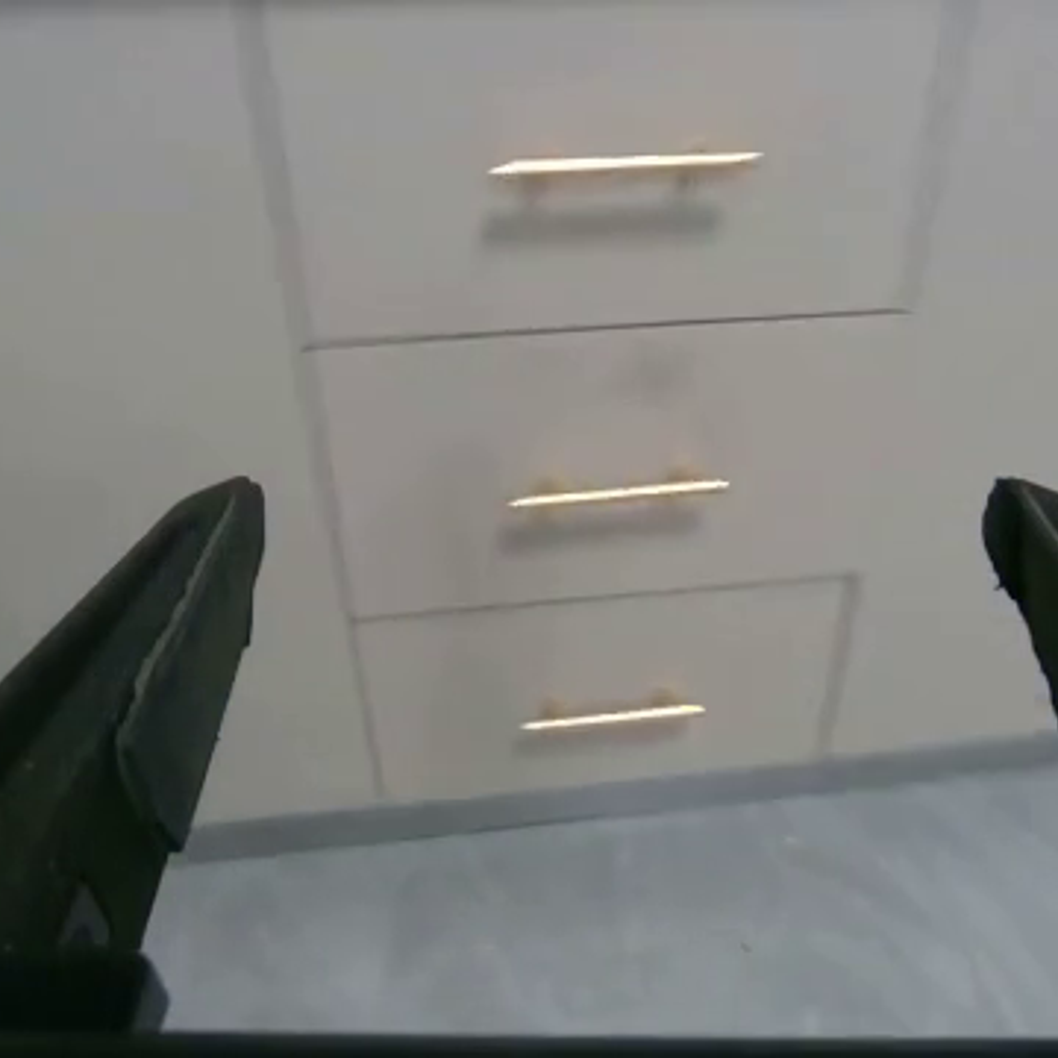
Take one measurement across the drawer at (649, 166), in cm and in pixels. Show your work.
Real span ~ 37.3 cm
Edges: (292, 173), (914, 161)
Apparent span = sqrt((914 - 292)**2 + (173 - 161)**2) = 622 px
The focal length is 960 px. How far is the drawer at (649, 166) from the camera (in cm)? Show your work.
Distance = focal length * real span / apparent span = 960 * 37.3 / 622 = 57.6 cm
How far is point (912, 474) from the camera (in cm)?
70.1
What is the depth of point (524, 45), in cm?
51.7
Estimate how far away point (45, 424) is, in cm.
59.9
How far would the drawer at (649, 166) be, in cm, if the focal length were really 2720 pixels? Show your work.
Distance = focal length * real span / apparent span = 2720 * 37.3 / 622 = 163.1 cm
